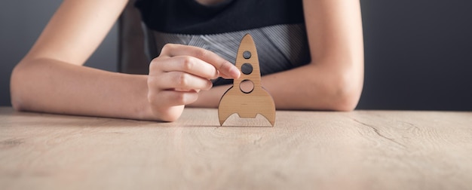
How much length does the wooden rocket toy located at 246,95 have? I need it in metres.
0.117 m
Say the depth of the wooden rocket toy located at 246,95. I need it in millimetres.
1103 mm
